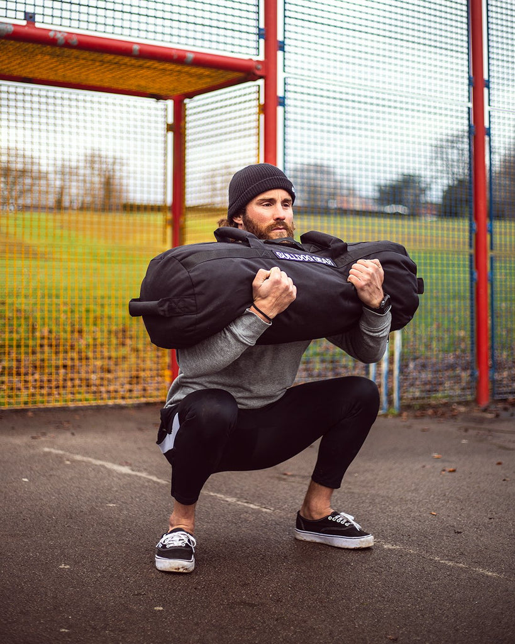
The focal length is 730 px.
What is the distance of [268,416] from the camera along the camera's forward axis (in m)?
3.07

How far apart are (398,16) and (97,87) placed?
2834mm

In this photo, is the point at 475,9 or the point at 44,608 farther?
the point at 475,9

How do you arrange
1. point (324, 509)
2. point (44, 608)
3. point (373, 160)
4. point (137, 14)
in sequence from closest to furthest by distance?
point (44, 608)
point (324, 509)
point (137, 14)
point (373, 160)

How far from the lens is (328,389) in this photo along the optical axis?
10.5 feet

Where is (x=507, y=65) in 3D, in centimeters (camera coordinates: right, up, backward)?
(250, 257, -725)

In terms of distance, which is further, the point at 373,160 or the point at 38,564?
the point at 373,160

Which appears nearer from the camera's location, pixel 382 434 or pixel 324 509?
pixel 324 509

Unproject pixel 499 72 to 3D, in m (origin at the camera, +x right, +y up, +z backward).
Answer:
(2.41, 2.48, -7.21)

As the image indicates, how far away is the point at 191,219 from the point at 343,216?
56.3 inches

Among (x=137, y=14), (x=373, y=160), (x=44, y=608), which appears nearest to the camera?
(x=44, y=608)

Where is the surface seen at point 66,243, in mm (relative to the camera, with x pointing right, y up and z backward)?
(-1808, 746, -6859)

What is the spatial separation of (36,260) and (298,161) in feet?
8.29

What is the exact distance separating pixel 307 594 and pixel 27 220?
4.90 meters

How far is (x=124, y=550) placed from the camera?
313cm

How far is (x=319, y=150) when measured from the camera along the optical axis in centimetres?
642

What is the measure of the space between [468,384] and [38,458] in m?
4.22

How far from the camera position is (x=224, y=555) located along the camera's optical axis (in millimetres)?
3111

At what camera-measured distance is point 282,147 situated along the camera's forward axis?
618 cm

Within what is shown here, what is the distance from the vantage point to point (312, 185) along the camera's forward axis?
6.52 m

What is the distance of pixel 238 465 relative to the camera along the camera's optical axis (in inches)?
122

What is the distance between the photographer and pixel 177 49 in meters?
5.70

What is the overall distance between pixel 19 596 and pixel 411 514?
2.00 metres
